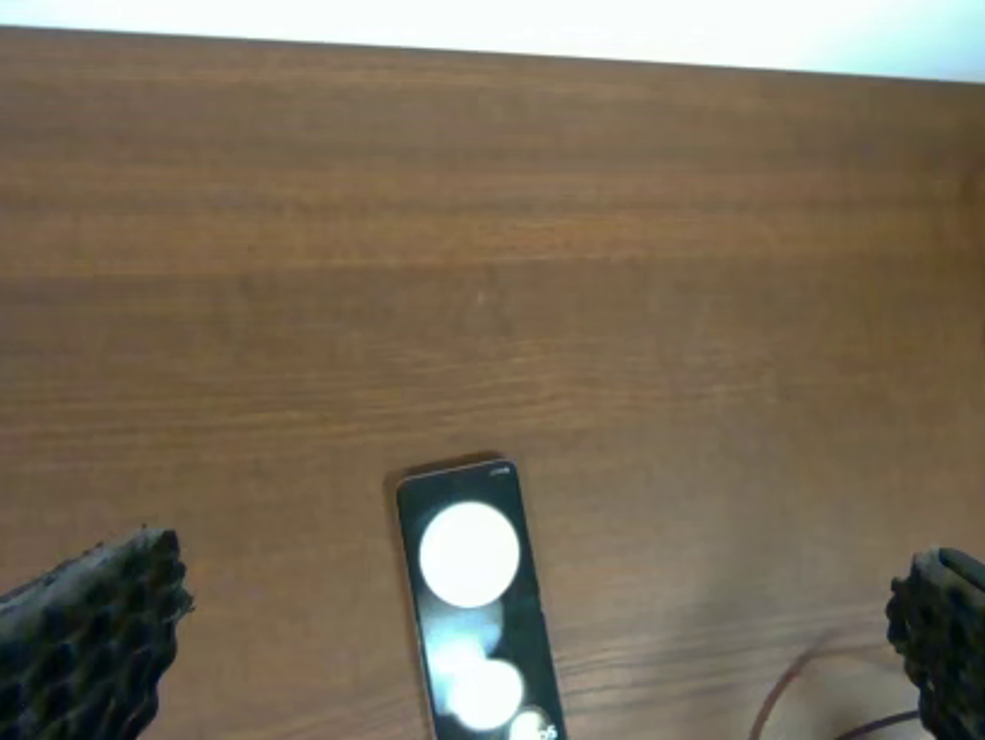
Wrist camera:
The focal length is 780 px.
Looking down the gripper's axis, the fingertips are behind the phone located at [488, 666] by 224 mm.
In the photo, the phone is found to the left of the gripper.
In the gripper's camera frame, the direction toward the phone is down.
